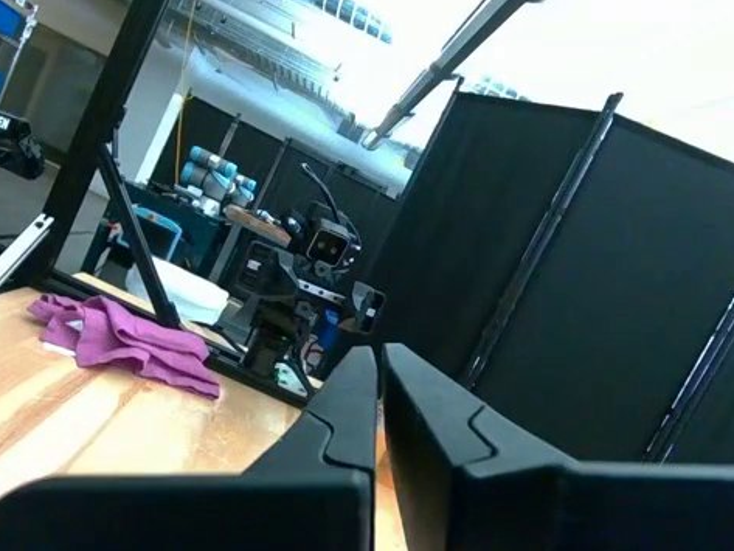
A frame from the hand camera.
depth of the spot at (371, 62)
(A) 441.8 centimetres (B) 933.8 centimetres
(A)
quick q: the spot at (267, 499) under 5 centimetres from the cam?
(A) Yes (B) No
(A)
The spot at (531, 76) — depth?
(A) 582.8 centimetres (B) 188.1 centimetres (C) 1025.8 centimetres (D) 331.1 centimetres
(D)
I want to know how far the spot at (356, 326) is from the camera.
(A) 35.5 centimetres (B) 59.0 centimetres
(B)
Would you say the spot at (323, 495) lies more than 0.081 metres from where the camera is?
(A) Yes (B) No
(B)
